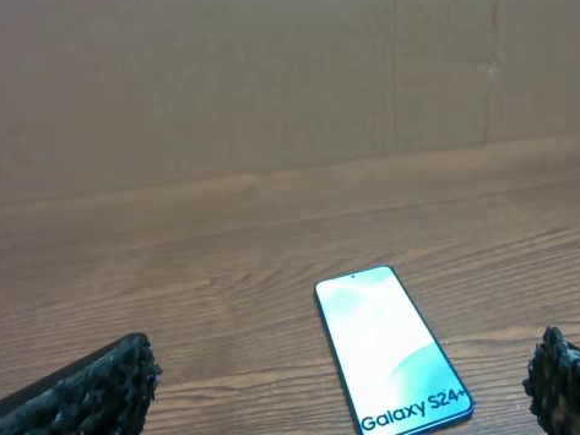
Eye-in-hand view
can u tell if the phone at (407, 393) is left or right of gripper Right, that's it.
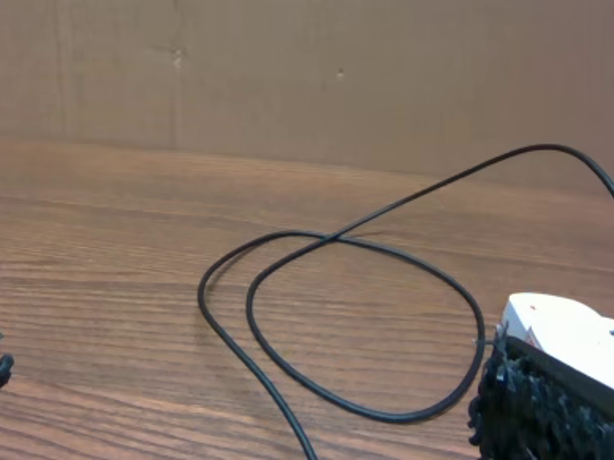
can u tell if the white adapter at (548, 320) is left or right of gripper Right, that's it.
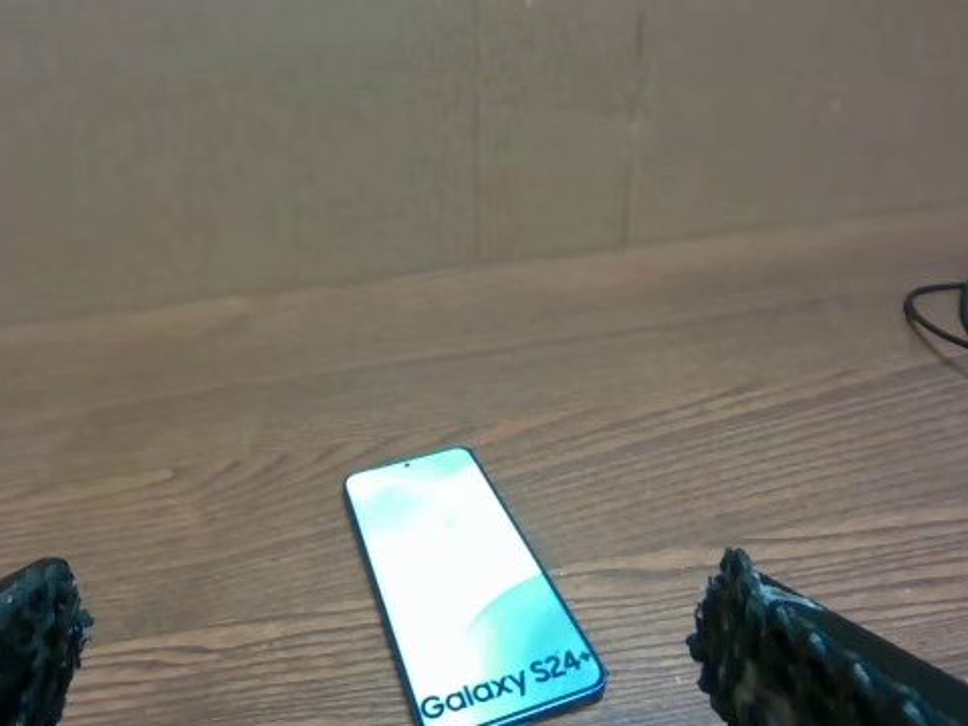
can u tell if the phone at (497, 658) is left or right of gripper Right, that's it.
